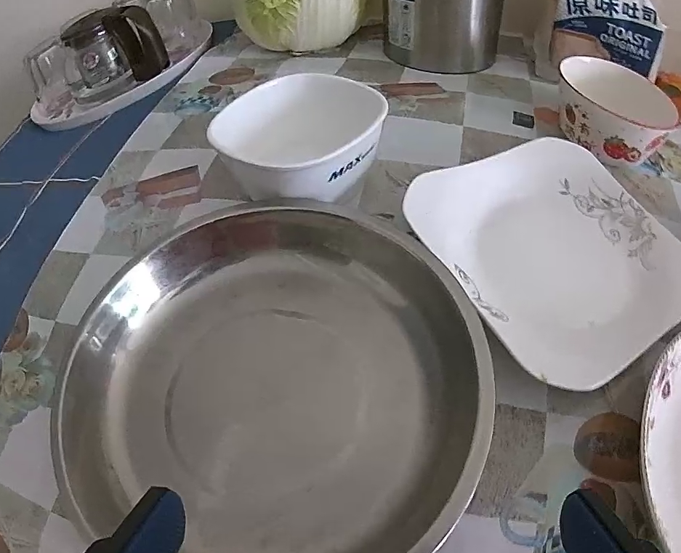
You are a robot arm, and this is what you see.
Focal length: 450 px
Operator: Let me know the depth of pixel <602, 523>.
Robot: Approx. 2.8 in.
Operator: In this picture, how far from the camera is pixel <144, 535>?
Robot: Approx. 3.0 in.
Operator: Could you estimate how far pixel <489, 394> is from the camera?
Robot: Approx. 7.5 in.
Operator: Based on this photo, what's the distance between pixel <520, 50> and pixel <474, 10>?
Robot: Approx. 5.1 in.
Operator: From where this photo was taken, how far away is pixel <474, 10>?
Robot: Approx. 14.9 in.
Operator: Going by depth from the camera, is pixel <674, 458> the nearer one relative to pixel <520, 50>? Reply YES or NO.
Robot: YES.
